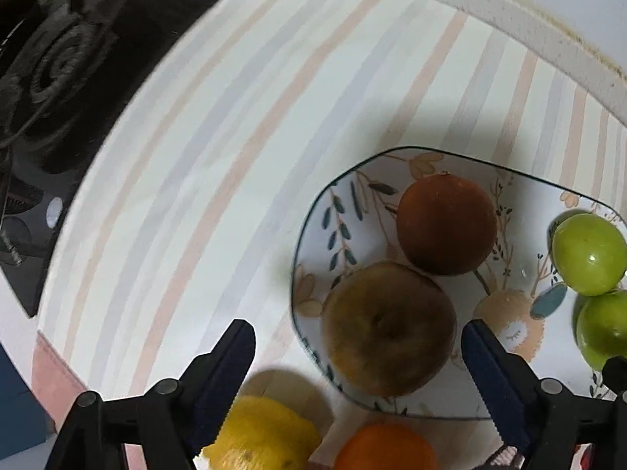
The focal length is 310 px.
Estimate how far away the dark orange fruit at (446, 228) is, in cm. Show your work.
Actual size ≈ 5.1 cm
Edges: (446, 174), (446, 275)
Size in pixels = 275 - 174 = 101 px
Distance = focal length · actual size / size in pixels = 310 · 5.1 / 101 = 15.7 cm
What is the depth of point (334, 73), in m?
0.214
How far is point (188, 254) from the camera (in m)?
0.189
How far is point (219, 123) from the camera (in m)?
0.204
